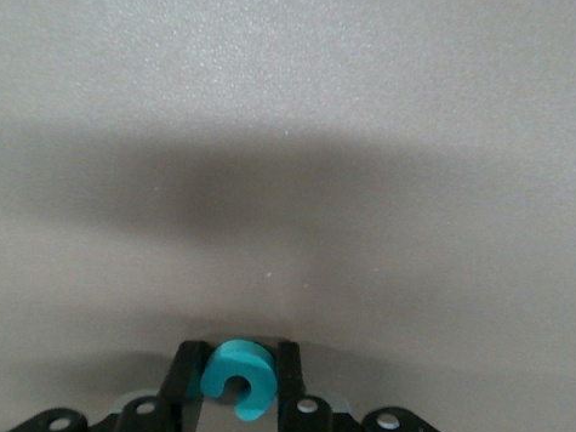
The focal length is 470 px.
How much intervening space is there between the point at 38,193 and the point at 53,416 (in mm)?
68

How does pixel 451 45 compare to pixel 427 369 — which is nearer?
pixel 451 45

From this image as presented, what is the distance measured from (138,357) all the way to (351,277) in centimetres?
7.6

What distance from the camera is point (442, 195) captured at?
0.153 metres

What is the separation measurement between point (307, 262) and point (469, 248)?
54 mm

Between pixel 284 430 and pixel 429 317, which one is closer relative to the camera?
pixel 284 430

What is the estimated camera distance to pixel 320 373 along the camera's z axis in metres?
0.164

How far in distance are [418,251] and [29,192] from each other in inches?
4.96

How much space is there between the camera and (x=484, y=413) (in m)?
0.171

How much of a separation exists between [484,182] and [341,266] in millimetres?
53

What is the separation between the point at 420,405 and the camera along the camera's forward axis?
169 millimetres

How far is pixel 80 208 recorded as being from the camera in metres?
0.145

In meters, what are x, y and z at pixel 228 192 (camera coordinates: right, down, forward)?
(-0.019, -0.008, 0.148)

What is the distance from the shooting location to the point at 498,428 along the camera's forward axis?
173 millimetres

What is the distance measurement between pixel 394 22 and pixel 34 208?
125 millimetres

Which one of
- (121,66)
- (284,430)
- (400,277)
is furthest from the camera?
(400,277)

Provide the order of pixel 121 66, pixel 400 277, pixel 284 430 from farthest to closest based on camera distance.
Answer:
1. pixel 400 277
2. pixel 121 66
3. pixel 284 430

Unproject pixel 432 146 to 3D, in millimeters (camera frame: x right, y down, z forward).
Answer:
(45, -22, 149)

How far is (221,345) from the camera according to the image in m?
0.158

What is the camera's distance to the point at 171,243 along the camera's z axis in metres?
0.150

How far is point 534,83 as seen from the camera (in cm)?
14.7

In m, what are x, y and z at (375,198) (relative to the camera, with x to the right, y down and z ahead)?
(0.028, -0.006, 0.151)

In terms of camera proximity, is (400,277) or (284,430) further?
(400,277)
